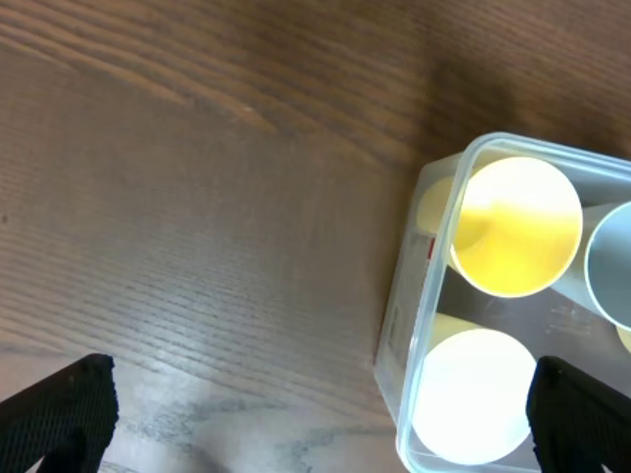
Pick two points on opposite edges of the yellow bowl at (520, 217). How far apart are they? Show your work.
True size ≈ 7.9 cm
Edge pixels: (503, 296), (535, 159)
Size in pixels = sqrt((535 - 503)^2 + (296 - 159)^2) = 141 px
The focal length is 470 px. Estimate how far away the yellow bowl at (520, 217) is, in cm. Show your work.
Depth = focal length * true size / size in pixels = 470 * 7.9 / 141 = 26.3 cm
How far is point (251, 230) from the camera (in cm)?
31.9
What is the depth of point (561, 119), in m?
0.343
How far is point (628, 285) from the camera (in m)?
0.295
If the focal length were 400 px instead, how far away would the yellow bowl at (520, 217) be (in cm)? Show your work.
Depth = focal length * true size / size in pixels = 400 * 7.9 / 141 = 22.4 cm
